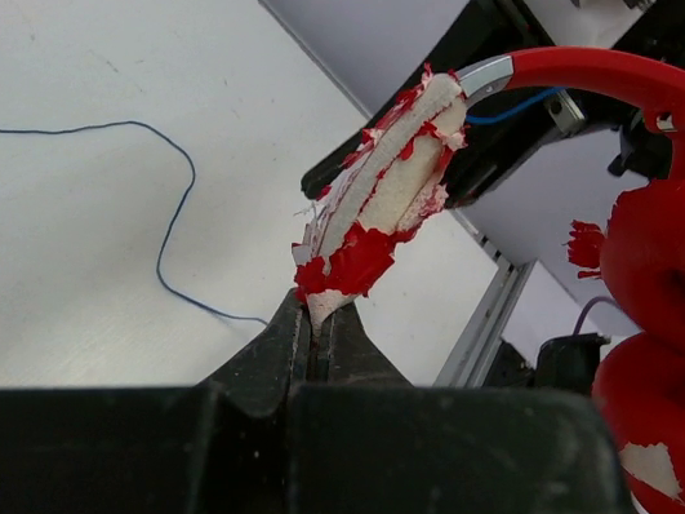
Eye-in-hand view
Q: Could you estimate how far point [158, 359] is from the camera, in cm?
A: Roughly 39.9 cm
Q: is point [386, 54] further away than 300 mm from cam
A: Yes
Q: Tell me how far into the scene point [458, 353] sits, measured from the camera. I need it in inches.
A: Roughly 23.3 in
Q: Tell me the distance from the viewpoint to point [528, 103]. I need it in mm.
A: Roughly 221 mm
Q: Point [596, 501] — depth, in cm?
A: Roughly 3.0 cm
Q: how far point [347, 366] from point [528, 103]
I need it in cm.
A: Roughly 17.7 cm
